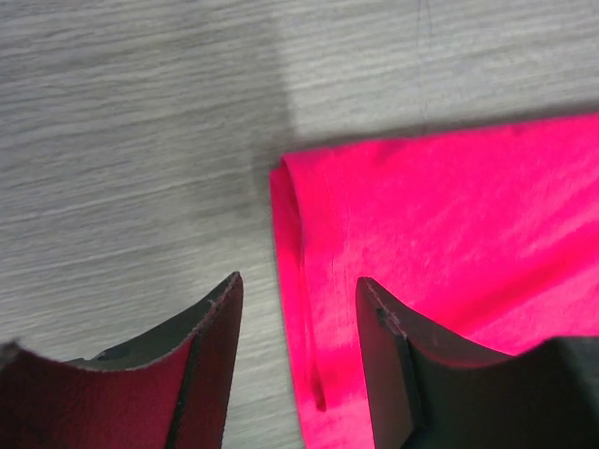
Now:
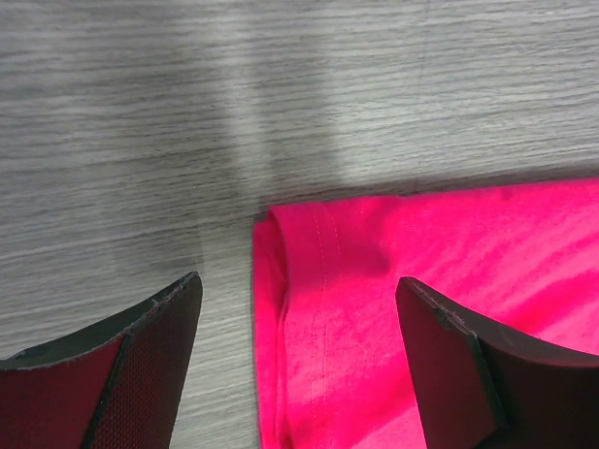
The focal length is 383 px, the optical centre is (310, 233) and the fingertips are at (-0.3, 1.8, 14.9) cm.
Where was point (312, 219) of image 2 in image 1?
[321, 167]
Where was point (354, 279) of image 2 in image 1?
[368, 223]
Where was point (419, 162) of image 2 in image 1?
[426, 105]
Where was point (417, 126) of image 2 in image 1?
[420, 69]
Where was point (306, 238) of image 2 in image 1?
[317, 186]
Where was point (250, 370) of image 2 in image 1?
[279, 317]
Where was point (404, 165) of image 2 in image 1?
[410, 109]
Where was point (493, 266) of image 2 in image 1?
[512, 206]
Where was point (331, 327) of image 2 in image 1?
[351, 272]
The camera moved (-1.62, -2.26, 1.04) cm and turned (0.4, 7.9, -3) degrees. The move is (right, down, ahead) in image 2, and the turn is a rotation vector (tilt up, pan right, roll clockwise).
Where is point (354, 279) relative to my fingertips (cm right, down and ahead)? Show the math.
In image 1: (368, 223)
Lens distortion: small
Without the rotation = (368, 223) rotated by (-0.4, -7.9, 3) degrees = (315, 227)
Shift in y = 227 − 279 = -52 px
Pixels from centre = 227 − 233 = -6 px
Depth = (focal length × move down − pixels from centre × move ahead) ÷ shift = (383 × (-2.26) − (-6) × 1.04) ÷ (-52) = (-865.58 − (-6.24)) ÷ (-52) = -859.34 ÷ (-52) = 16.5 cm
Right of the camera = (x − centre x) × depth ÷ focal length = (354 − 310) × 16.5 ÷ 383 = 1.9 cm
Down from the camera = (y − centre y) × depth ÷ focal length = (279 − 233) × 16.5 ÷ 383 = 2.0 cm
From the fingertips = (right, down, depth) − fingertips = (1.9, 2.0, 16.5) − (-0.3, 1.8, 14.9) = (2.2, 0.2, 1.6) cm
Between the fingers? maybe
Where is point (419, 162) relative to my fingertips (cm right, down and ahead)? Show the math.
In image 1: (426, 105)
Lens distortion: small
Without the rotation = (426, 105) rotated by (-0.4, -7.9, 3) degrees = (376, 117)
Shift in y = 117 − 162 = -45 px
Pixels from centre = 117 − 233 = -116 px
Depth = (focal length × move down − pixels from centre × move ahead) ÷ shift = (383 × (-2.26) − (-116) × 1.04) ÷ (-45) = (-865.58 − (-120.64)) ÷ (-45) = -744.94 ÷ (-45) = 16.6 cm
Right of the camera = (x − centre x) × depth ÷ focal length = (419 − 310) × 16.6 ÷ 383 = 4.7 cm
Down from the camera = (y − centre y) × depth ÷ focal length = (162 − 233) × 16.6 ÷ 383 = -3.1 cm
From the fingertips = (right, down, depth) − fingertips = (4.7, -3.1, 16.6) − (-0.3, 1.8, 14.9) = (5.0, -4.9, 1.7) cm
Between the fingers? no
